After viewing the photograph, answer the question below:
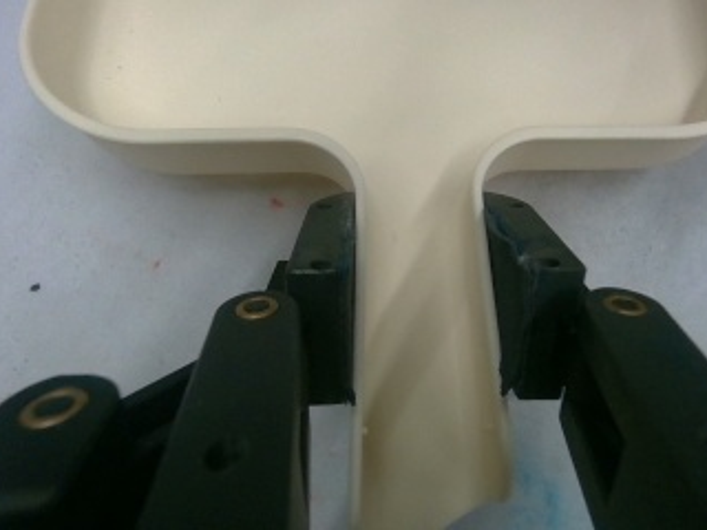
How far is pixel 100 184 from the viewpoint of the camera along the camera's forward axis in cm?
13.2

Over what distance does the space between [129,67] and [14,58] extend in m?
0.046

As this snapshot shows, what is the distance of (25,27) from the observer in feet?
0.334

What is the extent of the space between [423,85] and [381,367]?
0.228 feet

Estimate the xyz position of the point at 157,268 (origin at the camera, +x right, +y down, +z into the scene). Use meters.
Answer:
(-0.050, 0.001, 0.127)

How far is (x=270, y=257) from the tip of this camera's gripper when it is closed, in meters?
0.040

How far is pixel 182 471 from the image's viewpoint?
0.154 feet

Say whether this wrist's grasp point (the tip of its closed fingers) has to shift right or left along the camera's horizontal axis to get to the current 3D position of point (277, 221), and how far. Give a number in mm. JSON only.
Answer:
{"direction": "left", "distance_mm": 33}

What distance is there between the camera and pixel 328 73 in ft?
0.395

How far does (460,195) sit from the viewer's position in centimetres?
10.6

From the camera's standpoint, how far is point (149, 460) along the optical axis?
0.206 feet

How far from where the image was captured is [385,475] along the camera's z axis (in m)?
0.090

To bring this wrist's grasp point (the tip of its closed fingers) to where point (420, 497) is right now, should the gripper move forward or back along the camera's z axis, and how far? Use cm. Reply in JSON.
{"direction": "back", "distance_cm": 1.8}

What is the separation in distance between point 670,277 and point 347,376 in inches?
3.81

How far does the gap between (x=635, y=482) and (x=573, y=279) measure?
0.028 metres

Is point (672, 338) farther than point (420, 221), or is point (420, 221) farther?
point (420, 221)

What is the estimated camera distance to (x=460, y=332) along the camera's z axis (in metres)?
0.097

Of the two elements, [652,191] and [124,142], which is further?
[652,191]

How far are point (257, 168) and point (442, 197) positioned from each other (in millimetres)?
41

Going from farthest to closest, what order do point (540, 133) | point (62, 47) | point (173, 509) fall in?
point (62, 47)
point (540, 133)
point (173, 509)

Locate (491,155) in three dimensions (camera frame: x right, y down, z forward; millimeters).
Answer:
(27, -21, 90)

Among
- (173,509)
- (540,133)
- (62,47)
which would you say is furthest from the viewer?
(62,47)

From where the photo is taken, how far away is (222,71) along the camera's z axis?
0.121 m

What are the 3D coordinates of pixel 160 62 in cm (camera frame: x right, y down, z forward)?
(-4.7, -5.0, 12.2)

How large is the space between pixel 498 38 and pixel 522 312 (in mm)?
83

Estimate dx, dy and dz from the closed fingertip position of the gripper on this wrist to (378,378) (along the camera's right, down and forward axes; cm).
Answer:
(-0.8, 2.7, -1.2)
